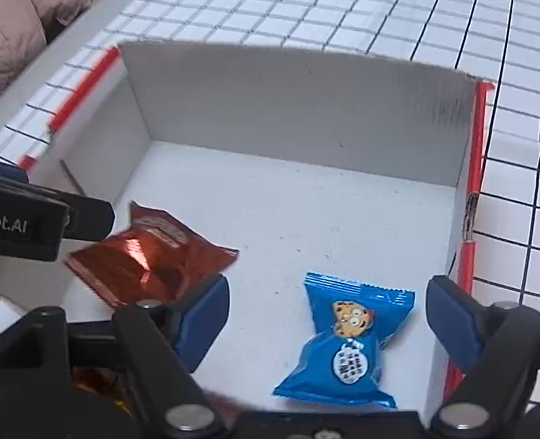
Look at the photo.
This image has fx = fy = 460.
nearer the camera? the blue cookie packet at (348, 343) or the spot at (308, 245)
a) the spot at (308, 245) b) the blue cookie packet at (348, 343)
b

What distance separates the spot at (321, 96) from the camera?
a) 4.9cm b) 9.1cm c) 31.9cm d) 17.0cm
c

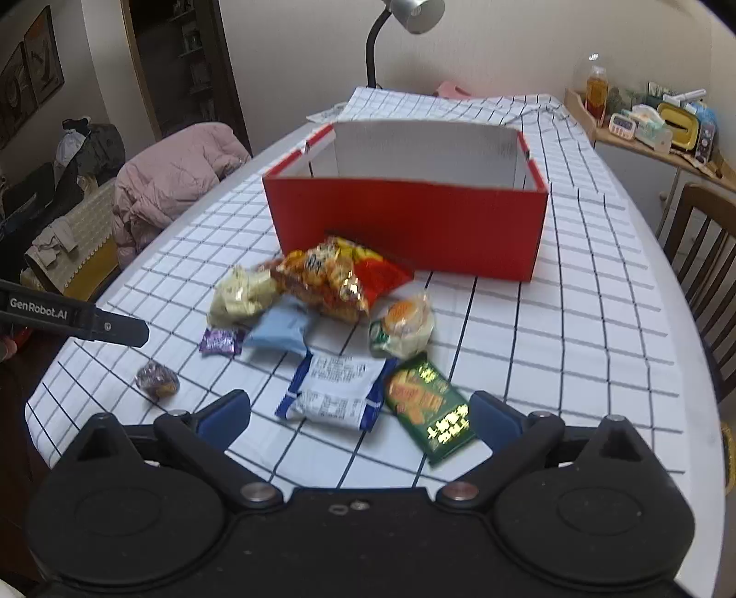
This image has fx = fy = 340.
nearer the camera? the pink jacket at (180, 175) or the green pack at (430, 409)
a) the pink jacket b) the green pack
b

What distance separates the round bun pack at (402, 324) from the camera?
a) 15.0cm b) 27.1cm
b

